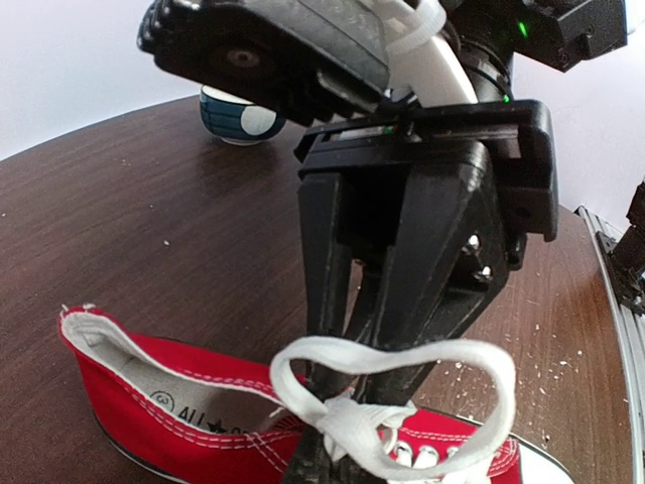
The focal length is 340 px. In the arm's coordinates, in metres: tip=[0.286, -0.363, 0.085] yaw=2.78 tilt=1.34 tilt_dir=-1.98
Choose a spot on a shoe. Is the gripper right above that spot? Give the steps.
Shoe: pixel (198, 415)
Spot straight below the gripper: (303, 482)
Offset right in the image ≈ -0.047 m
Offset up in the image ≈ 0.008 m
Image right, in the arm's axes = (cos(yaw), sin(yaw)) = (cos(2.78), sin(2.78)) = (-0.935, 0.354)
Image up, in the arm's axes = (-sin(yaw), cos(yaw)) = (-0.354, -0.935)
Move = offset right * image right + offset up * image up = -0.047 * (-0.935, 0.354) + 0.008 * (-0.354, -0.935) = (0.041, -0.024) m
New position = tip + move = (0.286, -0.363) + (0.041, -0.024) = (0.327, -0.387) m
Distance to move = sqrt(0.041^2 + (-0.024)^2) = 0.048 m
Lined up (within 0.02 m)? 0.048 >= 0.02, so no
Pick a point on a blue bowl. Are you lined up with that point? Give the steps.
Blue bowl: pixel (243, 123)
Spot straight below the gripper: (303, 482)
Offset right in the image ≈ -0.097 m
Offset up in the image ≈ 0.316 m
Image right, in the arm's axes = (cos(yaw), sin(yaw)) = (cos(2.78), sin(2.78)) = (-0.935, 0.354)
Image up, in the arm's axes = (-sin(yaw), cos(yaw)) = (-0.354, -0.935)
Move = offset right * image right + offset up * image up = -0.097 * (-0.935, 0.354) + 0.316 * (-0.354, -0.935) = (-0.021, -0.330) m
New position = tip + move = (0.286, -0.363) + (-0.021, -0.330) = (0.265, -0.693) m
Distance to move = sqrt((-0.021)^2 + (-0.330)^2) = 0.331 m
Lined up (within 0.02 m)? 0.331 >= 0.02, so no
